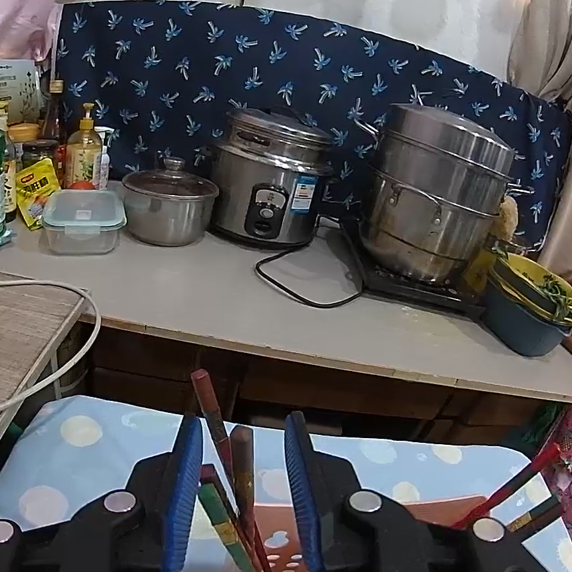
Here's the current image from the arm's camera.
Relative position in the image: is the small pot at (x=168, y=204) right or left of the rice cooker at (x=272, y=172)?
1) left 2) right
Answer: 1
Would you say the small pot at (x=168, y=204) is narrower than 5 inches?
1) No 2) Yes
Answer: 1
